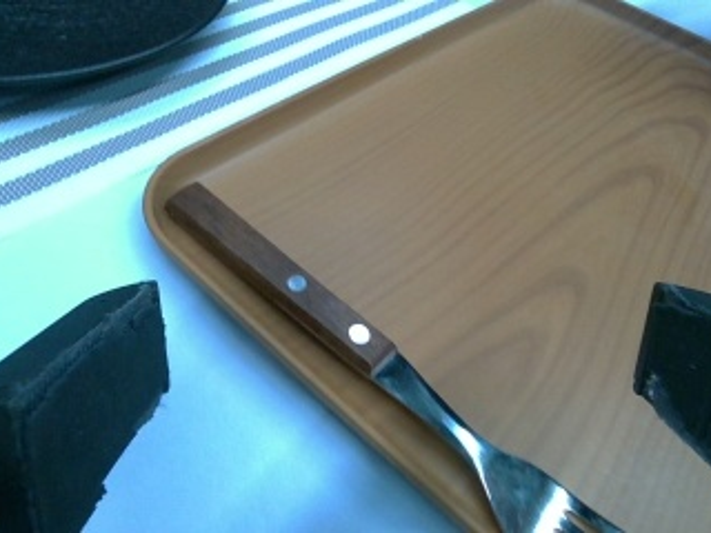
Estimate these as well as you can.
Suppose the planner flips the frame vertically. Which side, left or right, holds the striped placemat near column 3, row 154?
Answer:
left
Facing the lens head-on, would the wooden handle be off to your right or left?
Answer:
right
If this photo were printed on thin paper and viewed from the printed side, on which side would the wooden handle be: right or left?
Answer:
left
